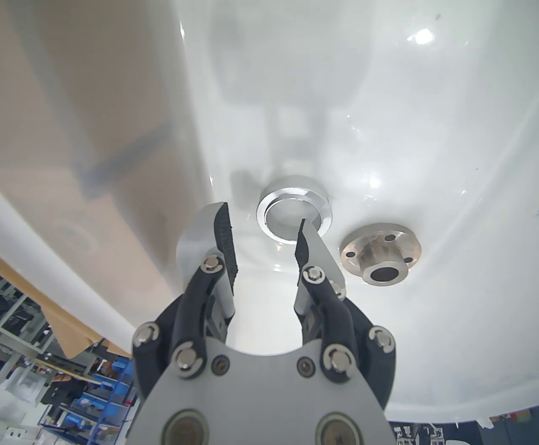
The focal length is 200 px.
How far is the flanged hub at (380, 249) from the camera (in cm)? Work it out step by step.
Real size ≈ 4.5 cm
Endpoints: (363, 279), (396, 224)
Size in the image = √((396 − 363)² + (279 − 224)²) = 64 px
Distance from the camera = focal length × real size / size in the image = 200 × 4.5 / 64 = 14.1 cm
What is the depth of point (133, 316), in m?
0.088
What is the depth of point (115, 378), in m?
4.076
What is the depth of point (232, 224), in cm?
16.0
